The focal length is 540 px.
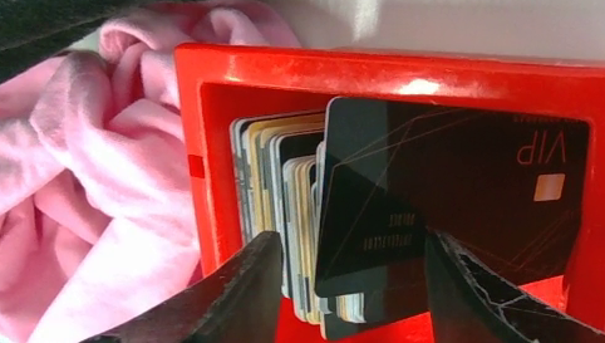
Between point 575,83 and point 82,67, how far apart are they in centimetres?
19.0

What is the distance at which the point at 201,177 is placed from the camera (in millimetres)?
165

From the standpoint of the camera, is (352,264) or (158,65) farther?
(158,65)

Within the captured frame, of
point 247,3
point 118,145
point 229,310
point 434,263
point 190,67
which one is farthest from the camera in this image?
point 247,3

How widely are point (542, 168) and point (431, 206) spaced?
3.3cm

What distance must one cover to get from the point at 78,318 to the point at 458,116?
20.5 cm

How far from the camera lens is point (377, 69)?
0.406 ft

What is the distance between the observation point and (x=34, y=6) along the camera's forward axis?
179 millimetres

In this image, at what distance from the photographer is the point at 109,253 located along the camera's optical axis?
24.5 centimetres

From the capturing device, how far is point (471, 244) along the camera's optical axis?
0.467 ft

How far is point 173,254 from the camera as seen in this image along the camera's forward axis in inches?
9.20

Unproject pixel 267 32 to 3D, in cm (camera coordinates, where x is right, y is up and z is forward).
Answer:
(-1.2, 5.2, 20.7)

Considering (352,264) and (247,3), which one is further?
(247,3)

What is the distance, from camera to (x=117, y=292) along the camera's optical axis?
24.8 centimetres

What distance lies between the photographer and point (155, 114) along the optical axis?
0.197 meters

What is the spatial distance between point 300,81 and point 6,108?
9.56 inches

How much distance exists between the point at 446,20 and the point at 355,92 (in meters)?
0.079

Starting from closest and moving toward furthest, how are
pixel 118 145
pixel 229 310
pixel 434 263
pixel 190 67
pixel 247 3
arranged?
1. pixel 229 310
2. pixel 434 263
3. pixel 190 67
4. pixel 118 145
5. pixel 247 3

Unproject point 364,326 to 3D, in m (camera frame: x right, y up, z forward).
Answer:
(0.017, -0.042, 0.146)

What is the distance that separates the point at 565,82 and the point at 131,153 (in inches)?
5.60

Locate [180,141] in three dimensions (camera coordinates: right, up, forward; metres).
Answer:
(-0.042, 0.010, 0.193)

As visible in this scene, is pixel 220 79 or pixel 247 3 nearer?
pixel 220 79

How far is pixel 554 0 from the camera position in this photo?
0.166 m
